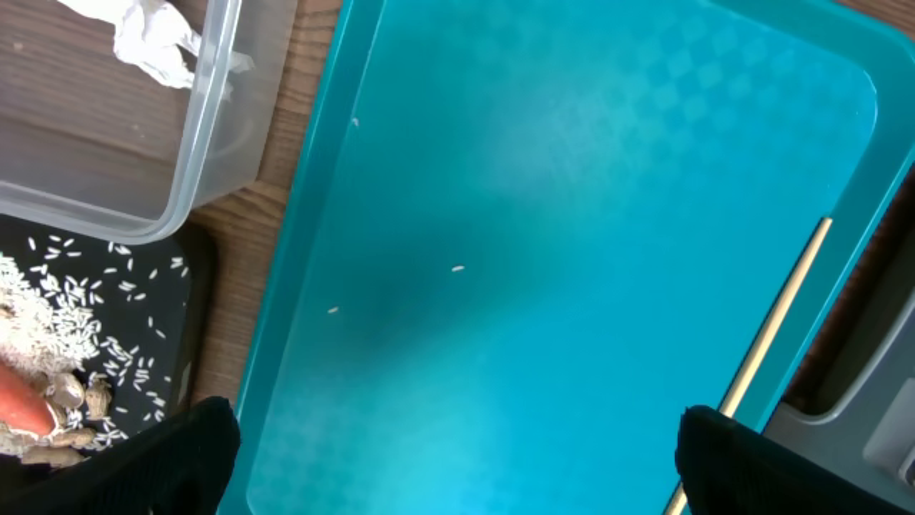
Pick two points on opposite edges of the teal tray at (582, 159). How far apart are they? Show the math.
Physical span ≈ 31.8 cm
Edges: (276, 257), (857, 257)
Span in the image = 857 - 276 = 581 px
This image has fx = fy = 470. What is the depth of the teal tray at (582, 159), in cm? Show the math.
Distance from the camera = focal length · physical span / span in the image = 470 · 31.8 / 581 = 25.7 cm
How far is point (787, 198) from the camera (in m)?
0.260
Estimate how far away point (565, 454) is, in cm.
29.4
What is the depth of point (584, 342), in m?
0.276
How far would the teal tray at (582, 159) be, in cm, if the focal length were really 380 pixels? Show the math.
Distance from the camera = focal length · physical span / span in the image = 380 · 31.8 / 581 = 20.8 cm
